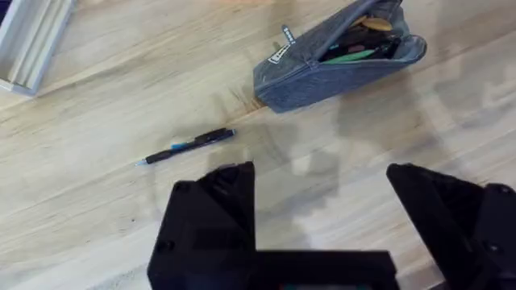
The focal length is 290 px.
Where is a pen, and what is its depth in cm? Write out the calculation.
Position in the image: (221, 134)
Edges: (138, 162), (234, 130)
Size in pixels = sqrt((234 - 138)^2 + (162 - 130)^2) = 101 px
Real size ≈ 14.5 cm
Depth = focal length * real size / size in pixels = 290 * 14.5 / 101 = 41.6 cm
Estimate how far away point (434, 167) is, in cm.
45.4
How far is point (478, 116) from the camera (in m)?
0.461
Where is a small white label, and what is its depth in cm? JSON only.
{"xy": [275, 59], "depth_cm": 39.0}
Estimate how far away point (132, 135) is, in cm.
42.0
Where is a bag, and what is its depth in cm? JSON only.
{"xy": [298, 80], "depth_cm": 35.9}
